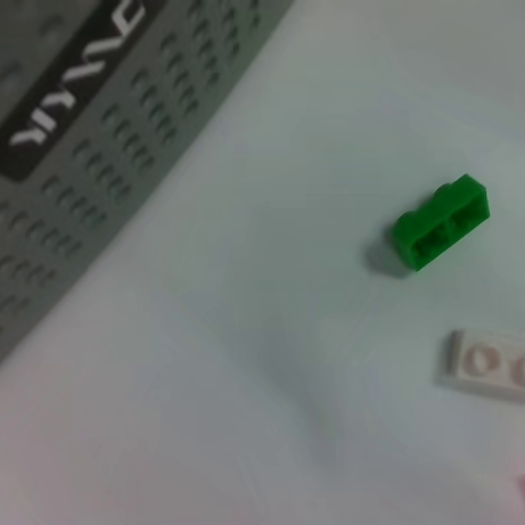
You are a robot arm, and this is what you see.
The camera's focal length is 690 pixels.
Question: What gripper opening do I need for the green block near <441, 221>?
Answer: 0.7 inches

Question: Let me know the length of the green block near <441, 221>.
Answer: 1.3 inches

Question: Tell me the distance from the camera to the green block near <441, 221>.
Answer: 8.7 inches

